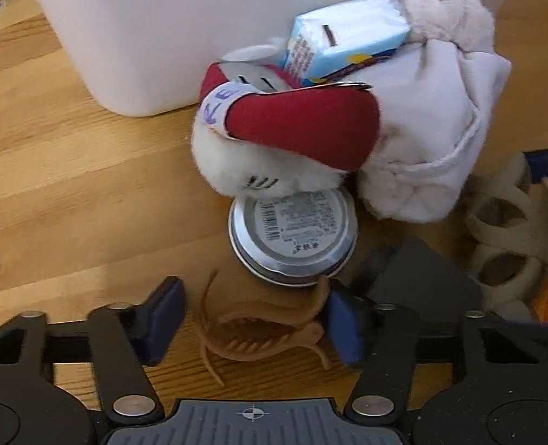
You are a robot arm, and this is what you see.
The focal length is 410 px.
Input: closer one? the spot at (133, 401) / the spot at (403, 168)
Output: Looking at the spot at (133, 401) and the spot at (403, 168), what sits nearer the lens is the spot at (133, 401).
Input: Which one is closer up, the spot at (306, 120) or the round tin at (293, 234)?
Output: Comparing how far the spot at (306, 120) and the round tin at (293, 234) are from the camera, the nearer is the spot at (306, 120).
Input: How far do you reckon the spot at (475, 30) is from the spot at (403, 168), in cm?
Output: The spot at (475, 30) and the spot at (403, 168) are 7.1 cm apart.
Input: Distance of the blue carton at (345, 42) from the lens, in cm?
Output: The blue carton at (345, 42) appears at a camera distance of 14.0 cm.
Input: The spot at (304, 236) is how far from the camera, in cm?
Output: The spot at (304, 236) sits 15.4 cm from the camera.
